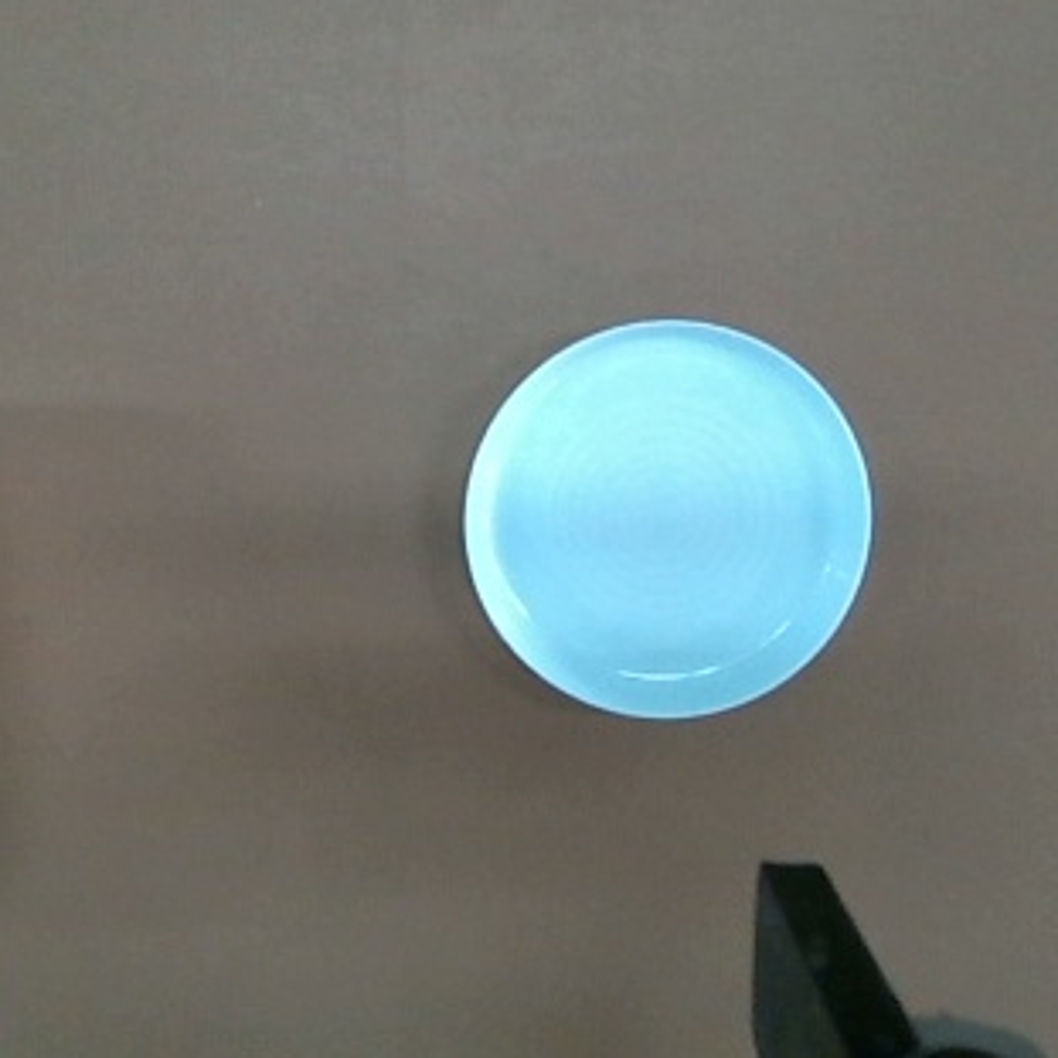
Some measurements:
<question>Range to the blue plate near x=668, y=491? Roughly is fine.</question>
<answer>That's 0.61 m.</answer>
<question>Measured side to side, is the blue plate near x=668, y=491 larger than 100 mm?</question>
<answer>Yes.</answer>
